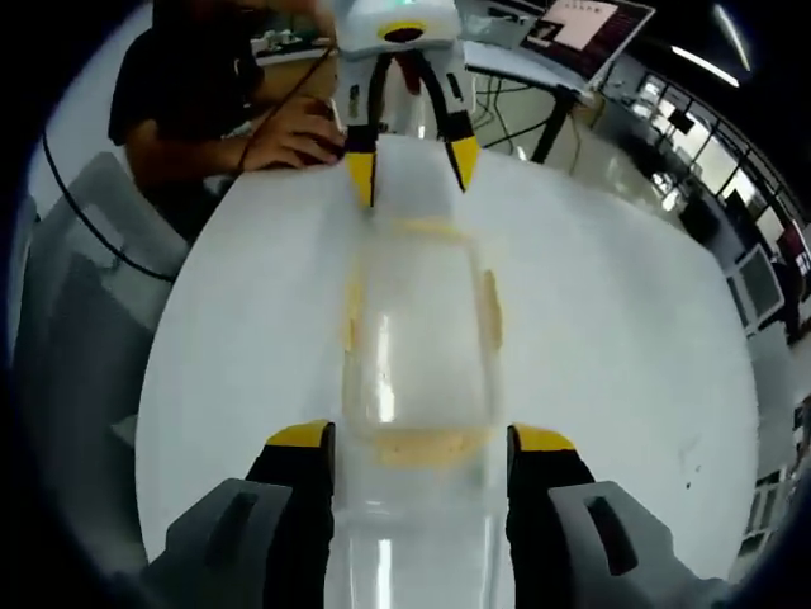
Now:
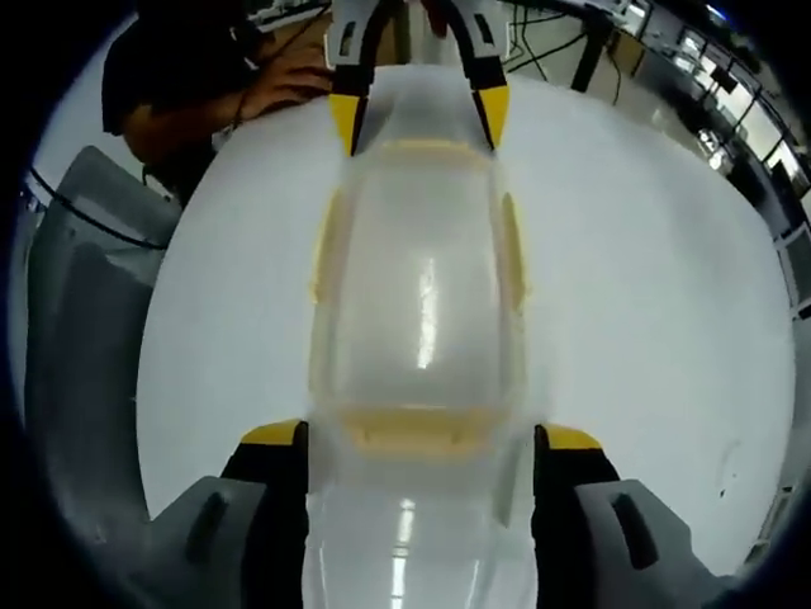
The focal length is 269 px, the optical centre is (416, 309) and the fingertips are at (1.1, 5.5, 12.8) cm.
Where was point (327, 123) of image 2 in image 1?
[329, 190]
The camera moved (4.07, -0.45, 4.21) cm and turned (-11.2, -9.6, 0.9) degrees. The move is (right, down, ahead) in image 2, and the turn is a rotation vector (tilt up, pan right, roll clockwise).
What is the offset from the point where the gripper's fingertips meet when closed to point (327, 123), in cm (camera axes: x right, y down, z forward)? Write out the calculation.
Match in image 1: (329, 190)
Lens distortion: too large to triangulate
Estimated depth ≈ 20.0 cm
Right of the camera ≈ -8.4 cm
Down from the camera ≈ -17.5 cm
Offset = (right, down, depth) − fingertips = (-8.4, -17.5, 20.0) − (1.1, 5.5, 12.8) = (-9.5, -23.0, 7.2) cm
Would the fingertips close on that exact spot? no
